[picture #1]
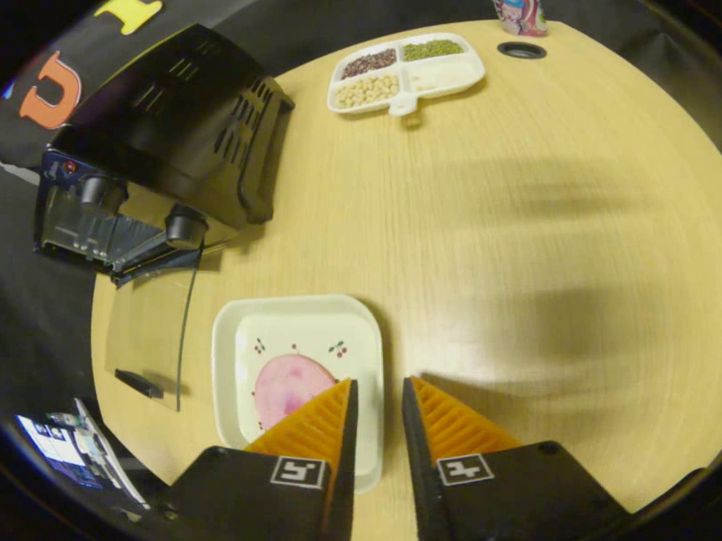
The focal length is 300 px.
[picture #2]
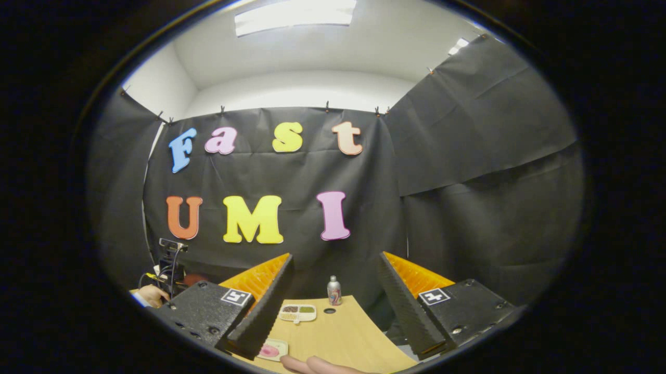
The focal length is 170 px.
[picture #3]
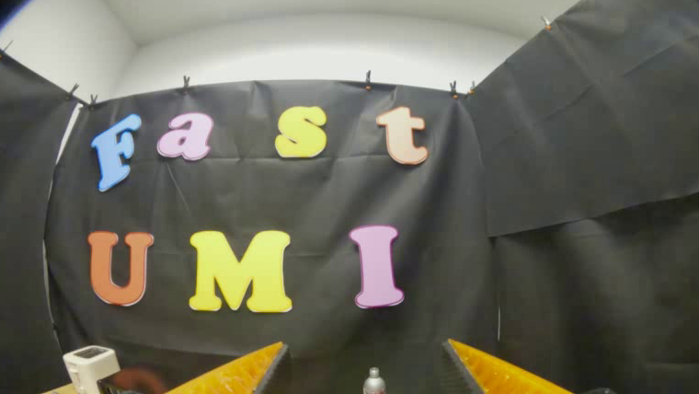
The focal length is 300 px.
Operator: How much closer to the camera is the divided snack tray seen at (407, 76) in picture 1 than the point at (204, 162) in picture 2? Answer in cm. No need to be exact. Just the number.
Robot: 61
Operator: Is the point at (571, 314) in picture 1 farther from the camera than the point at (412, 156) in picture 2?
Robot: no
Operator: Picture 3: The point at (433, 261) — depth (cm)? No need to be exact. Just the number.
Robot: 99
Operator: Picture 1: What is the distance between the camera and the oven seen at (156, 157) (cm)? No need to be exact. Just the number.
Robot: 14
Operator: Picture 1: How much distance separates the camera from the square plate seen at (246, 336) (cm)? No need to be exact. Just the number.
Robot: 22
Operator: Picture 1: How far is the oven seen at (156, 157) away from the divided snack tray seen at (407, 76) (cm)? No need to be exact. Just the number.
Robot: 23
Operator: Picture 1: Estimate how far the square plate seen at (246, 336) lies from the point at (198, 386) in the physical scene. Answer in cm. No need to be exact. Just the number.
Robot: 11
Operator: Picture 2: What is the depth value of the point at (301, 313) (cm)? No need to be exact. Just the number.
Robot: 54
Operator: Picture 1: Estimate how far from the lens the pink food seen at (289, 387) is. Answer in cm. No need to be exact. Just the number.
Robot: 19
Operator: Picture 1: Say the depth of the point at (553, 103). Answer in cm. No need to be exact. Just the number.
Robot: 16
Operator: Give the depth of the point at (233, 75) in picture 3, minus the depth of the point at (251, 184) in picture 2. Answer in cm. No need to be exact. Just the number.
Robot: 39
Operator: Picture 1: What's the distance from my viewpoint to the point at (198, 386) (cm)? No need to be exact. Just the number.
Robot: 24
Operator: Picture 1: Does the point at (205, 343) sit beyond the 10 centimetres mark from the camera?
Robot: yes
